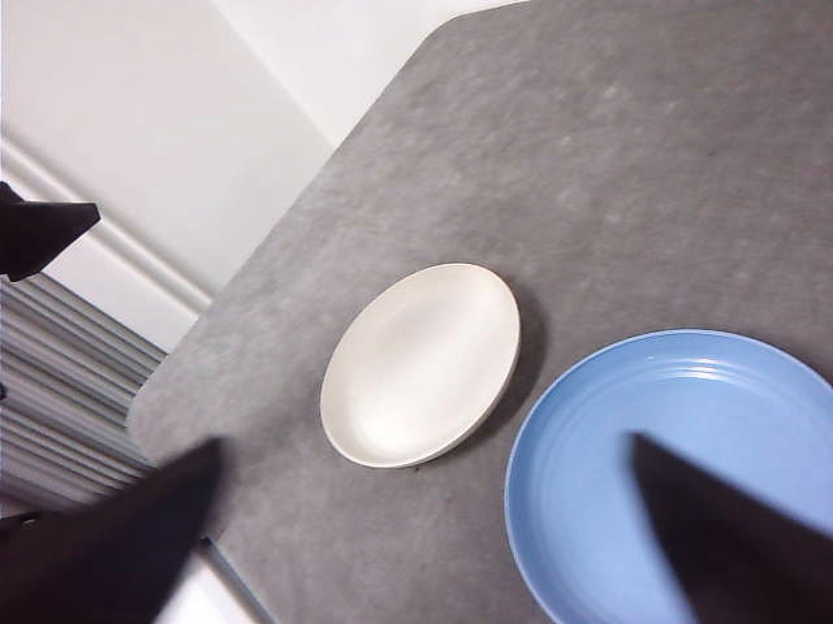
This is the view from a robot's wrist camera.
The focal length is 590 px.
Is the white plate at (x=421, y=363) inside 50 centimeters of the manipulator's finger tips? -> yes
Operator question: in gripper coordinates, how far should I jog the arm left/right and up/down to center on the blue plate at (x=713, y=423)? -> 17.0 centimeters right, 11.7 centimeters down
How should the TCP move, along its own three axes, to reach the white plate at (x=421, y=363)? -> 0.5 centimeters left, 15.8 centimeters down, 35.9 centimeters forward
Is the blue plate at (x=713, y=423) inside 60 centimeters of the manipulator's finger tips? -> yes
